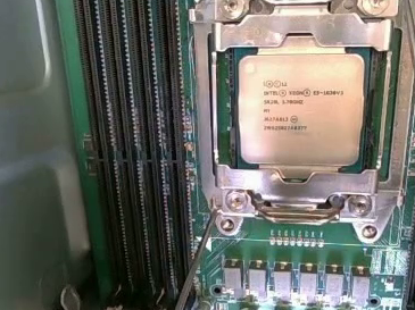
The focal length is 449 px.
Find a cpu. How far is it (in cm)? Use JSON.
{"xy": [300, 97], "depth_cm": 15.4}
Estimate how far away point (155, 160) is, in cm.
17.7
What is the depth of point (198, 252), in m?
0.188
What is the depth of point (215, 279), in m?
0.196
